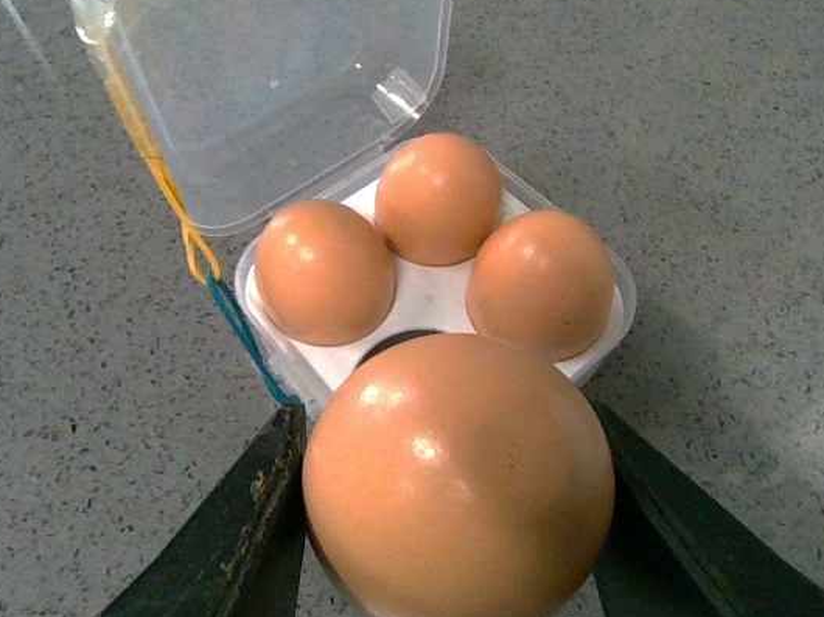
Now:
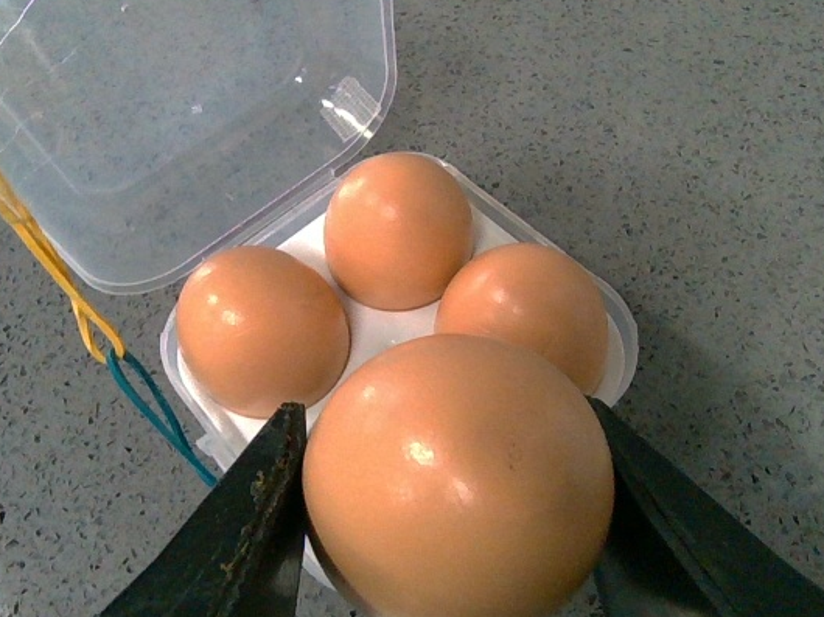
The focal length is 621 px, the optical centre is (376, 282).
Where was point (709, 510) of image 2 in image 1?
on the gripper
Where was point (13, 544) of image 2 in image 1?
[84, 451]
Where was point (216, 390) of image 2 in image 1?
[281, 322]
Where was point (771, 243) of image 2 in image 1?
[744, 236]
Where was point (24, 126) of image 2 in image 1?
[145, 82]
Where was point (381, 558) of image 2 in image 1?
moved
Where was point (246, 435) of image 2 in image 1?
[307, 358]
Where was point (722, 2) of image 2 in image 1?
[711, 32]
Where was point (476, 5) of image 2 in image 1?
[496, 17]
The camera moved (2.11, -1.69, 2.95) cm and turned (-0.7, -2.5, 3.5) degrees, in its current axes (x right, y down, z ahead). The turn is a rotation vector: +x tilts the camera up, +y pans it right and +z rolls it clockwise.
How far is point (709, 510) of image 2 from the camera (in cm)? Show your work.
Match in image 1: it moves with the camera, so can't triangulate
Depth by eye: about 7.2 cm
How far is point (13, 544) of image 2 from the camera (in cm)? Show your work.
Match in image 1: (84, 451)
Lens distortion: small
Corrected for the turn = (84, 451) rotated by (0.7, 2.5, -3.5) degrees = (128, 456)
Disparity in x = 128 - 13 = 115 px
Pixels from centre = 128 - 376 = -248 px
Depth = (focal length * move right - pixels from centre * move ahead) / disparity = (621 * 2.11 - (-248) * 2.95) / 115 = (1310.31 - (-731.6)) / 115 = 2041.91 / 115 = 17.8 cm
